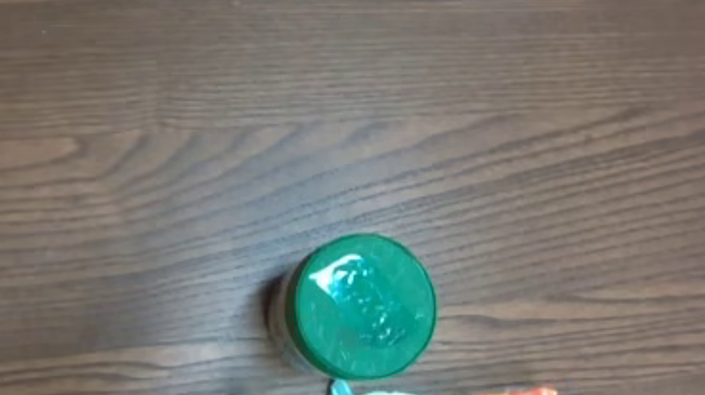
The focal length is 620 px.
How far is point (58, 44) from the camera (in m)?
0.364
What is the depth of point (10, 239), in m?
0.338
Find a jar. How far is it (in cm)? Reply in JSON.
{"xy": [352, 306], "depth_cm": 27.0}
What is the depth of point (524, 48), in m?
0.411
